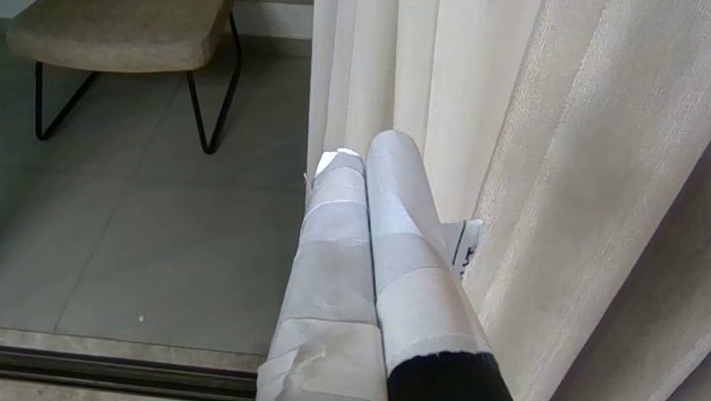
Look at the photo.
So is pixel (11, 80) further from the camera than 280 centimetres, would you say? nope
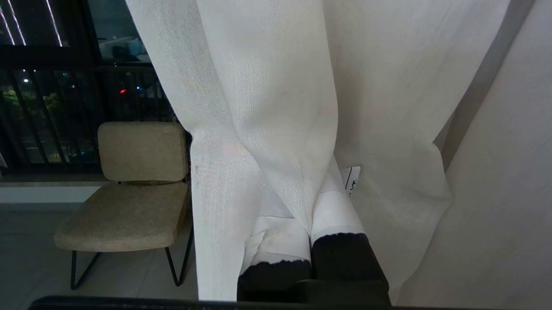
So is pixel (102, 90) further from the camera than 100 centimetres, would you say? yep
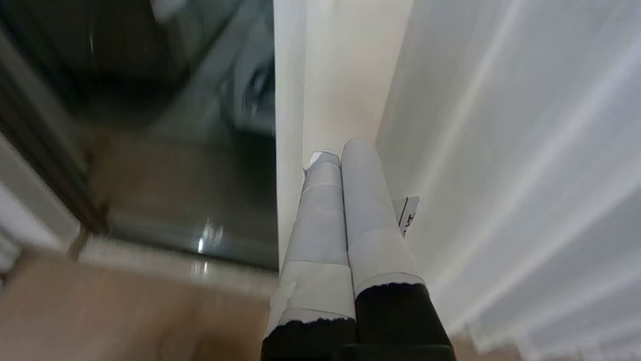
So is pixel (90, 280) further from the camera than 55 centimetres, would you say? yep
